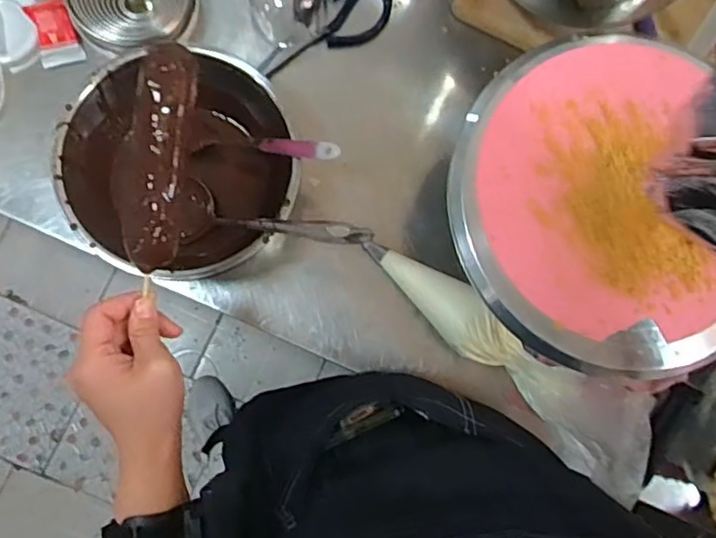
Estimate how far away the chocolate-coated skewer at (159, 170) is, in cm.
41.9
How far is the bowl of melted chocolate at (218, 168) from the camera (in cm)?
58.7
